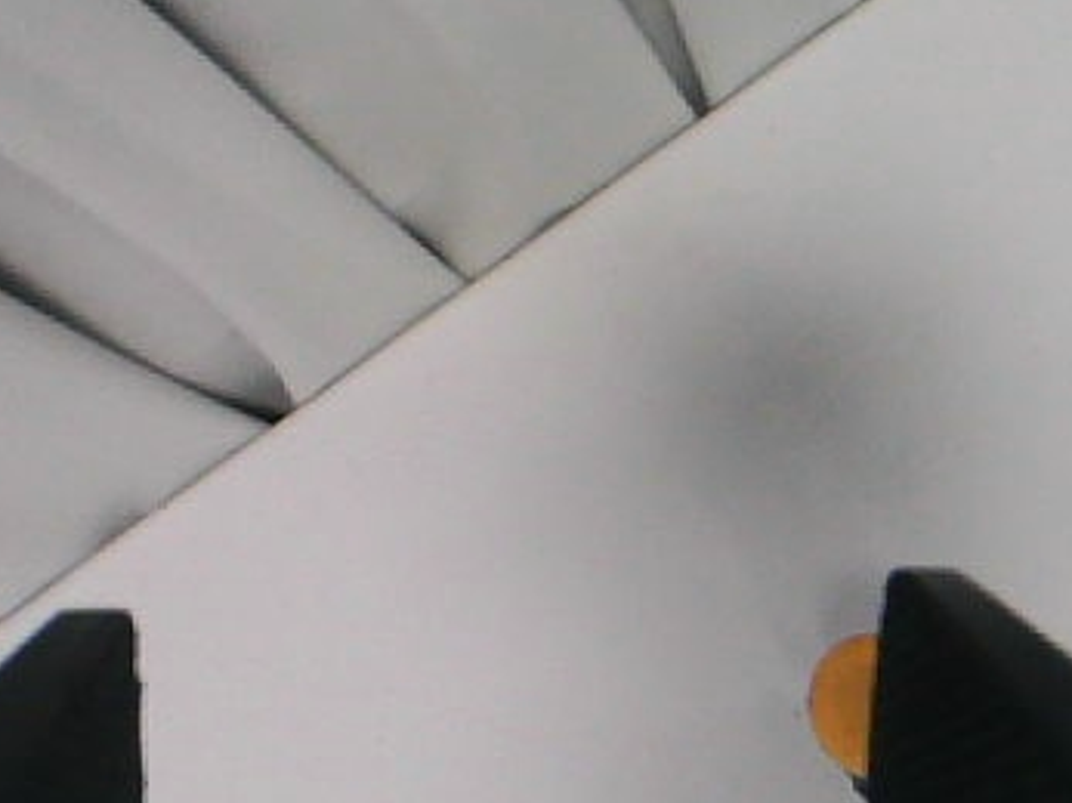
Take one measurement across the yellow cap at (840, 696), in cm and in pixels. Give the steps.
Real size ≈ 3.4 cm
Edges: (836, 759), (845, 639)
Size in the image = sqrt((845 - 836)^2 + (759 - 639)^2) = 120 px
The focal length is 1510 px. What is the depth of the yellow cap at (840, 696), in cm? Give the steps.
Depth = focal length * real size / size in the image = 1510 * 3.4 / 120 = 42.8 cm
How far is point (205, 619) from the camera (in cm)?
61.3
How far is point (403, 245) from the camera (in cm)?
57.3
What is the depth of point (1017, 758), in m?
0.091
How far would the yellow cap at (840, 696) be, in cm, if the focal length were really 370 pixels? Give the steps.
Depth = focal length * real size / size in the image = 370 * 3.4 / 120 = 10.5 cm
